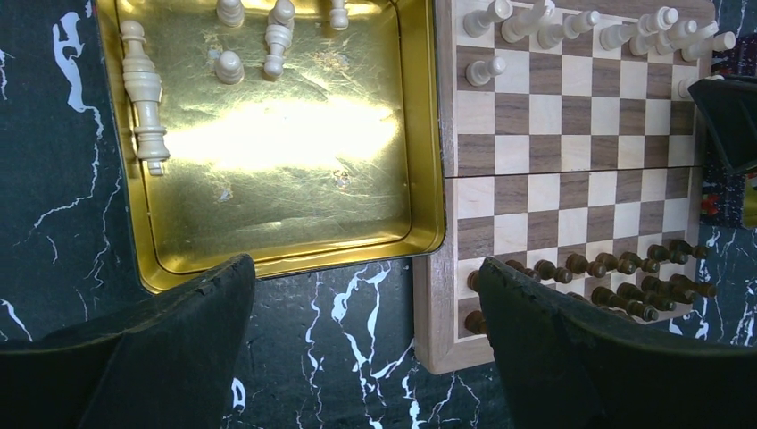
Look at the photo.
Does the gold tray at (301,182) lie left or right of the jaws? left
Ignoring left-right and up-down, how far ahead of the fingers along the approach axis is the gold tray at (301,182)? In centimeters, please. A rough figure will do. 10 centimeters
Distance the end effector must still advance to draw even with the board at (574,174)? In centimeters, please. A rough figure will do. 14 centimeters
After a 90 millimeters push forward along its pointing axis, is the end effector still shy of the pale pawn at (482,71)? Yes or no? yes
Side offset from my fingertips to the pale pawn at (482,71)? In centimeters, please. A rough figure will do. right 8 centimeters
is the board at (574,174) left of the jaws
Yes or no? no
